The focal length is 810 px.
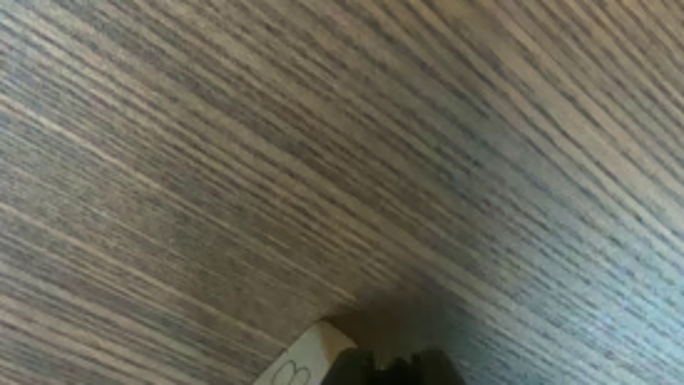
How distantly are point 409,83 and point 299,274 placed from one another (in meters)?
0.042

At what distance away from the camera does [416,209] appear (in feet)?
0.518

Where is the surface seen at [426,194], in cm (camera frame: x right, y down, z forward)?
(1.7, 0.0, 15.7)

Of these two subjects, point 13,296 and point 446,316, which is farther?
point 446,316

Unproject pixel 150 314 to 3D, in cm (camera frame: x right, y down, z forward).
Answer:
(-3.5, 2.2, 15.4)

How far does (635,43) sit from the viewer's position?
6.06 inches

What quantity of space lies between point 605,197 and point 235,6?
0.086m

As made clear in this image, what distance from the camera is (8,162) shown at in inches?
5.41

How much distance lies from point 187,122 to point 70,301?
0.127 feet

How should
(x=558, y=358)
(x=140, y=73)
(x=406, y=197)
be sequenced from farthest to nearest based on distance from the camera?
(x=558, y=358)
(x=406, y=197)
(x=140, y=73)

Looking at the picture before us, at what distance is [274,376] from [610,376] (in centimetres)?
8.0

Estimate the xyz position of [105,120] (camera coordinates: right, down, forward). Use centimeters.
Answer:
(-3.9, -1.2, 13.8)

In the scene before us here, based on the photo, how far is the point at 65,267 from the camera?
14.7 cm

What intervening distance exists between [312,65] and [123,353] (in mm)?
64

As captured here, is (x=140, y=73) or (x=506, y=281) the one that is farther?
(x=506, y=281)

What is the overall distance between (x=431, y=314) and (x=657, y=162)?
0.057 m

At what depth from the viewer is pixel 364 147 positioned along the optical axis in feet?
0.492

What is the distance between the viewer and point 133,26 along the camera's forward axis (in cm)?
13.2

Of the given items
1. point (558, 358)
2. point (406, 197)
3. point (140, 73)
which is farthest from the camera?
point (558, 358)

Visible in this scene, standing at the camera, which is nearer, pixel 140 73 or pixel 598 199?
pixel 140 73

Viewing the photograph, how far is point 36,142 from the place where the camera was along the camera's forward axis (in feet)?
0.449

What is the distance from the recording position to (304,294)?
160 millimetres

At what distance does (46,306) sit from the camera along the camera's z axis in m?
0.149
